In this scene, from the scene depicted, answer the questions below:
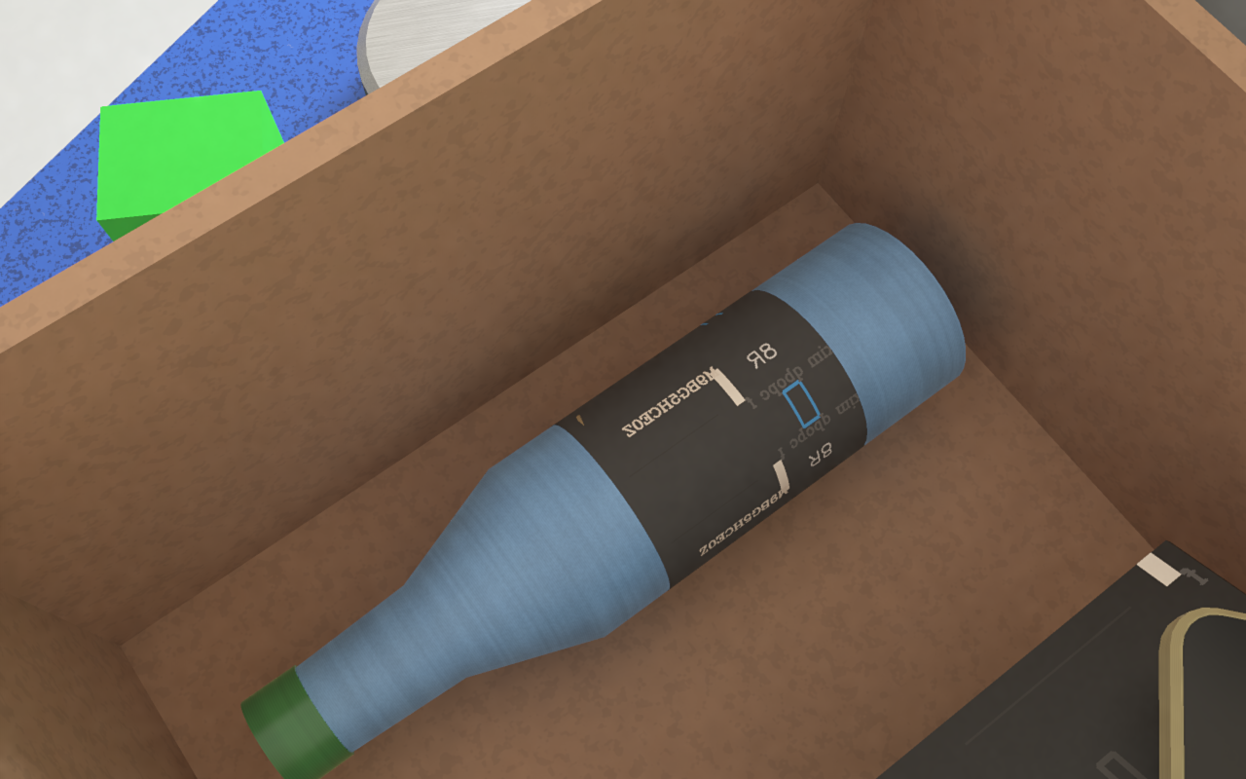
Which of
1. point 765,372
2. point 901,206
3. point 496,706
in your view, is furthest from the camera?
point 901,206

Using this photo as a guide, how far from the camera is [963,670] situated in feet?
1.232

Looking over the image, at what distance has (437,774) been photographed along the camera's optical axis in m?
0.362

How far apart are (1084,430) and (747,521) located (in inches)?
4.64

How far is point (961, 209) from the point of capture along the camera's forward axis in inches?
14.64

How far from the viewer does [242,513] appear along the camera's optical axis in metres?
0.355

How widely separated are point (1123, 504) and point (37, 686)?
1.045 ft

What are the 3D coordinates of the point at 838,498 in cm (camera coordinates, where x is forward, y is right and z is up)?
(39.6, 7.1, -3.5)

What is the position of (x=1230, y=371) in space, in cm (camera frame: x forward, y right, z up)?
(31.0, 15.6, 0.5)

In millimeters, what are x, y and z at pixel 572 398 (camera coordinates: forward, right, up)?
(408, -17, -3)

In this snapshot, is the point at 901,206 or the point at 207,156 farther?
the point at 901,206

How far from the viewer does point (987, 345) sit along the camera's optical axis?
0.405 meters

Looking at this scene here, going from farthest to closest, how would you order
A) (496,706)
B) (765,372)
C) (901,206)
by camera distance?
(901,206)
(496,706)
(765,372)

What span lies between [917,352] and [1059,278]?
0.148 feet

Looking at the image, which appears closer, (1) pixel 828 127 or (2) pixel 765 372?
(2) pixel 765 372

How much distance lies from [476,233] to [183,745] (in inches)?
7.22

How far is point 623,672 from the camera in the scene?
37.4cm

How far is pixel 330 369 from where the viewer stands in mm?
319

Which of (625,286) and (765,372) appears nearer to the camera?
(765,372)

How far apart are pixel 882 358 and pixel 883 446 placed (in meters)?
0.057

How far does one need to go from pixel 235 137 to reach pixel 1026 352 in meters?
0.252

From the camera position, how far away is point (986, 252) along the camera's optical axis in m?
0.374

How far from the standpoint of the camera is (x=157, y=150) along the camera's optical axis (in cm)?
35.2
